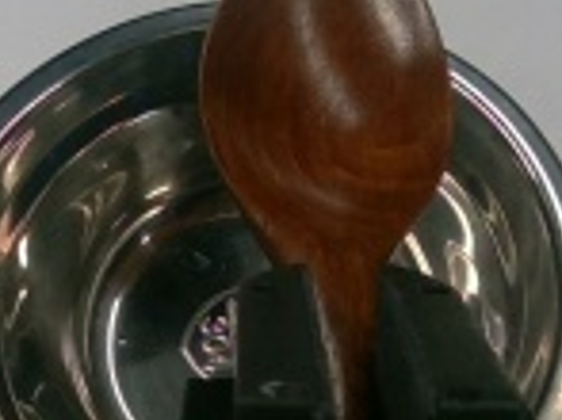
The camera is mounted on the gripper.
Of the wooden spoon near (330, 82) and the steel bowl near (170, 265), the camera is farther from the steel bowl.
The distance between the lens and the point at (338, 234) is 0.124 m.
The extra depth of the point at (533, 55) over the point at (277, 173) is 0.128 m.
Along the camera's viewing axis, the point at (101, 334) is 0.201 m out.
